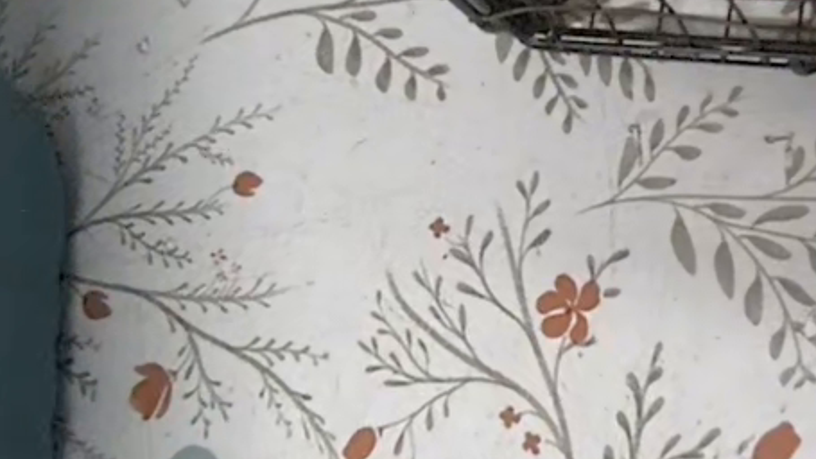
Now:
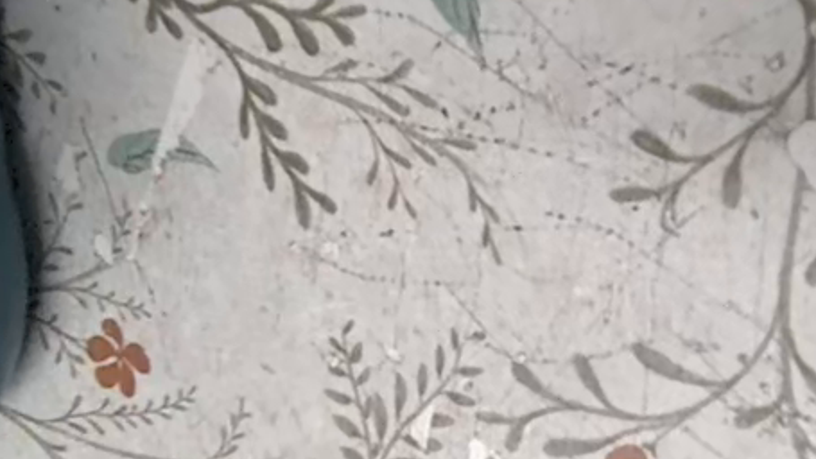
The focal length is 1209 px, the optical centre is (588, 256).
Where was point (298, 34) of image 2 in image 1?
out of view
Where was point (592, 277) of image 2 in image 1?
out of view
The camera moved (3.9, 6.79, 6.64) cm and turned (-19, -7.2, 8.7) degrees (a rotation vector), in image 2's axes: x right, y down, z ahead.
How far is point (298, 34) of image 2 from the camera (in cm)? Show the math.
Match in image 1: out of view, so can't triangulate
Estimated depth ~ 19.8 cm
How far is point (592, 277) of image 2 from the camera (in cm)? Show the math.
Match in image 1: out of view, so can't triangulate
Estimated depth ~ 18.4 cm
